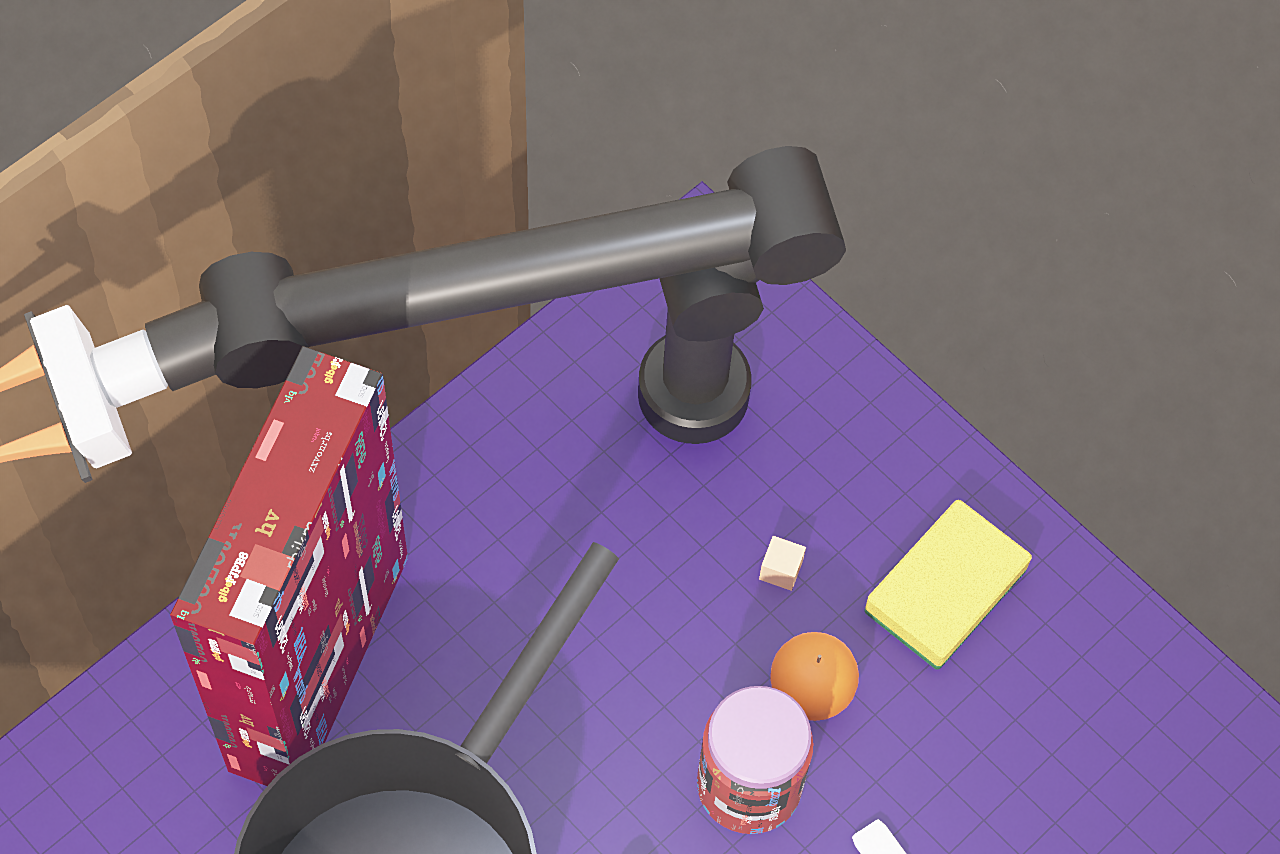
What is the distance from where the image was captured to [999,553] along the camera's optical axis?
5.965ft

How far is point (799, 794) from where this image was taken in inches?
67.53

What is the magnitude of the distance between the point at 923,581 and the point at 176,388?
55.7 cm

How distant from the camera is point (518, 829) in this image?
1661 millimetres

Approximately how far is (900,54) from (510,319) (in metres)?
0.680

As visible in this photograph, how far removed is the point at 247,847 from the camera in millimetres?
1633

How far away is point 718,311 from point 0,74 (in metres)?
1.435

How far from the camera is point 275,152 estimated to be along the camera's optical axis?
1.938 metres

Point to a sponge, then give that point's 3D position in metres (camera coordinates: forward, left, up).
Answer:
(947,584), at (1.806, -0.226, -0.116)

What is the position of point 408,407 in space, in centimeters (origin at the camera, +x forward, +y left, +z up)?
(247.6, 23.3, 2.0)

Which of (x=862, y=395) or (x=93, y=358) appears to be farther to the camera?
(x=862, y=395)

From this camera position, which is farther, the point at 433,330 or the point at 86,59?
the point at 86,59

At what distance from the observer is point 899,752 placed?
1.775 m

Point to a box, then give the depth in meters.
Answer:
(296, 568), 1.522 meters

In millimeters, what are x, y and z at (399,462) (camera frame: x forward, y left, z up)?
(1868, 183, -27)

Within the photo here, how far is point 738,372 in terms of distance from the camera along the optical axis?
6.140 feet

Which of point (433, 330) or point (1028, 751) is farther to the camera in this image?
point (433, 330)

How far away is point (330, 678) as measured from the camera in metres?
1.714

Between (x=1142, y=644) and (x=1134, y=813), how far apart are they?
131mm
